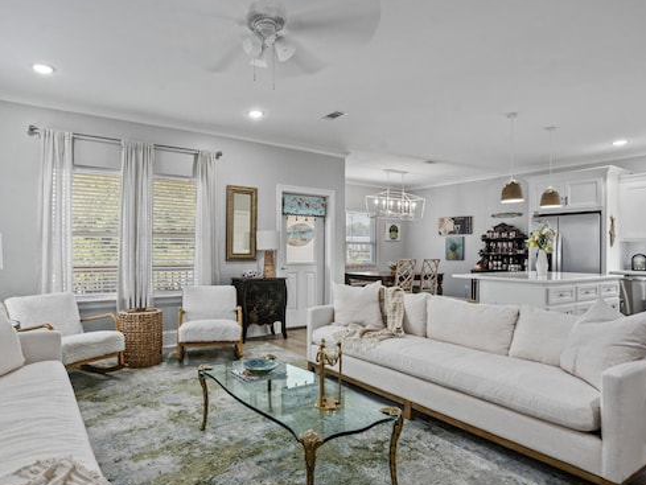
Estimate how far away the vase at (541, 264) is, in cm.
502.0
